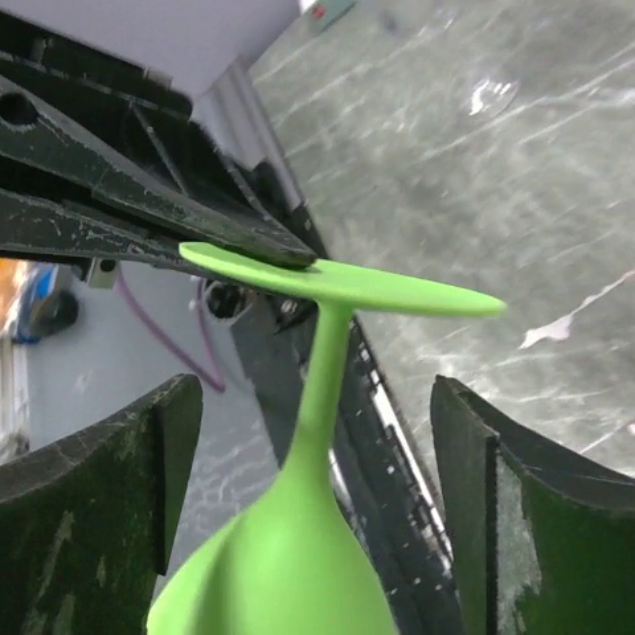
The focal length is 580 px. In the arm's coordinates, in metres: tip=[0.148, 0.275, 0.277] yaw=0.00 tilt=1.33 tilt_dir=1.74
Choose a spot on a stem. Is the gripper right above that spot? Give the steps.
Stem: at (306, 462)
Where the gripper would land: (578, 487)
Offset right in the picture ~ 0.002 m
Offset up in the picture ~ -0.020 m, after correcting for the viewing angle (in raw pixels, the point is above the landing spot)
Picture right, in the arm's axes = (cos(yaw), sin(yaw)) = (cos(0.00), sin(0.00)) = (1.000, 0.000)
Picture up, in the arm's axes = (-sin(yaw), cos(yaw)) = (0.000, 1.000)
Move = offset right * picture right + offset up * picture up = 0.002 * (1.000, 0.000) + (-0.020) * (0.000, 1.000) = (0.002, -0.020) m
Goal = tip + move = (0.148, 0.275) + (0.002, -0.020) = (0.150, 0.255) m
Length of the move = sqrt(0.002**2 + (-0.020)**2) = 0.02010 m
Lined up (within 0.02 m)? 0.02010 >= 0.02, so no
